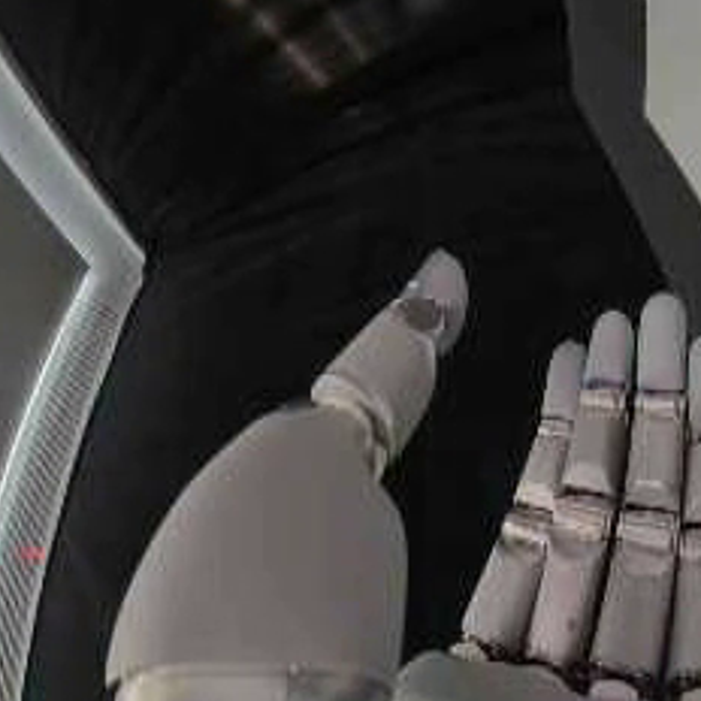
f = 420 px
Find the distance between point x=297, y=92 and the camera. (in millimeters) I'd estimate 1202 mm.
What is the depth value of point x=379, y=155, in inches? I'd estimate 46.8 in.
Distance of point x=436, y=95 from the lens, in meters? 1.080 m from the camera.
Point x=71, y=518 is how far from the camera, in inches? Depth: 55.3 in.
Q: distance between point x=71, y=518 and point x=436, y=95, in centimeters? The distance is about 174.2 cm.
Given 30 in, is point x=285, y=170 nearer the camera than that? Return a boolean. False
